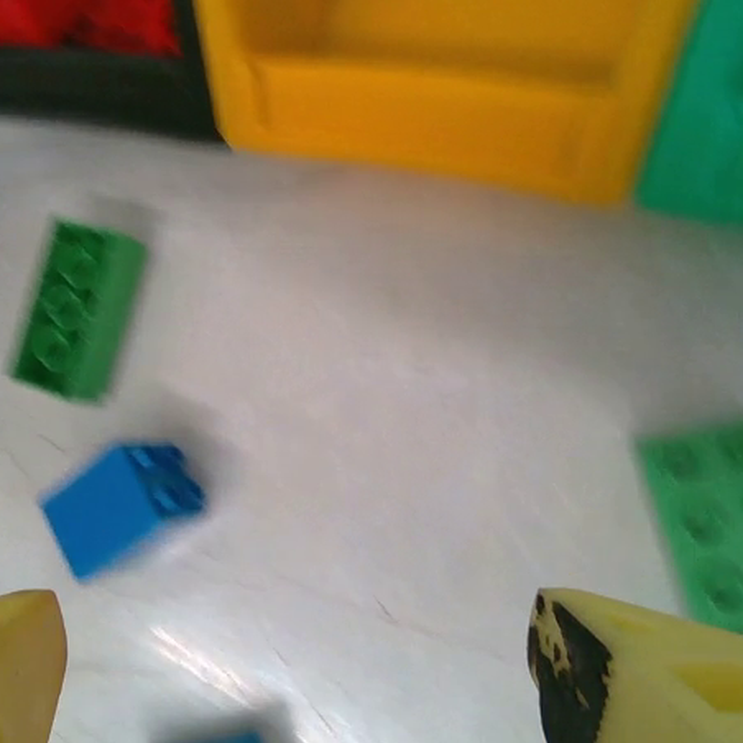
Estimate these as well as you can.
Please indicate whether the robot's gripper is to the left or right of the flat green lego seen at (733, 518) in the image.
Left.
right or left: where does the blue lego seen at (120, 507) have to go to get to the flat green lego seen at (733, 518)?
Right.
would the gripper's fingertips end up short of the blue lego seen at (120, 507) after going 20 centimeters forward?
No.
